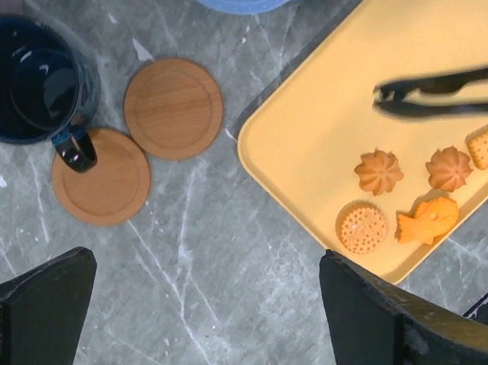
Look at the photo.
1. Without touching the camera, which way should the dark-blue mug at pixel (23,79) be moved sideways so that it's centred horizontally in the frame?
right
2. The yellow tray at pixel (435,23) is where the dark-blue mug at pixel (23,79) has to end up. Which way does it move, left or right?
right
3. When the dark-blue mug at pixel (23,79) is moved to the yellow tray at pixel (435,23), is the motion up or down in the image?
up
